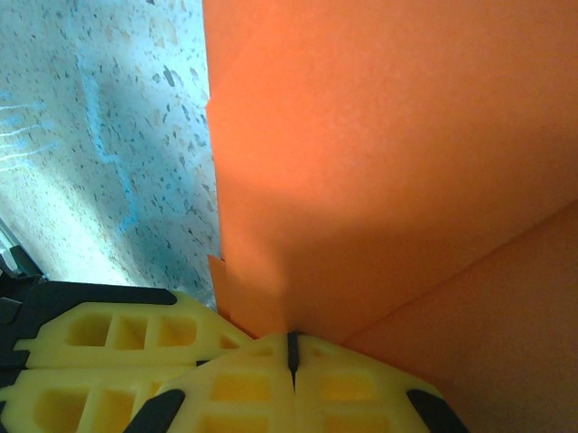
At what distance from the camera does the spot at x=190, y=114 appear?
8.6 cm
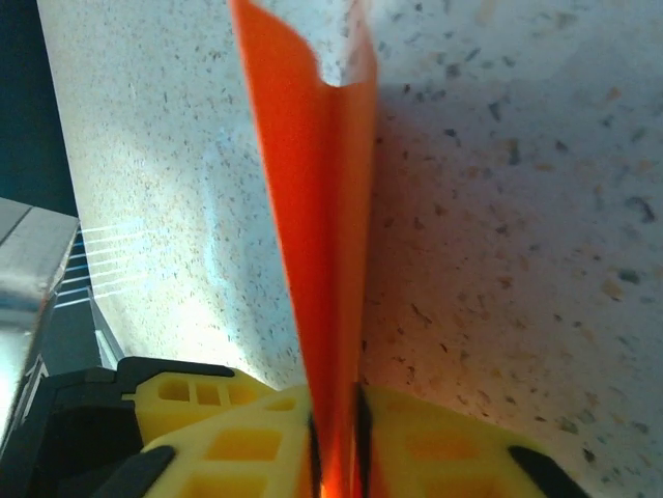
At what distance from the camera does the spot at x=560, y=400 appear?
7.6 cm
